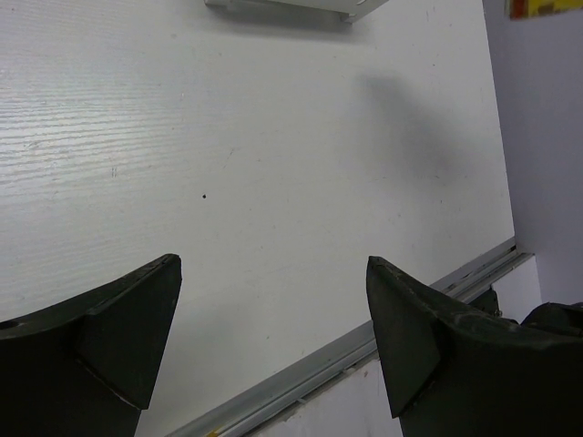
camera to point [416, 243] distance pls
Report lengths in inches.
18.4 inches.
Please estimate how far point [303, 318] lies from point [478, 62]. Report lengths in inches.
20.9 inches.
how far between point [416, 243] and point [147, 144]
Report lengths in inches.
13.8 inches.
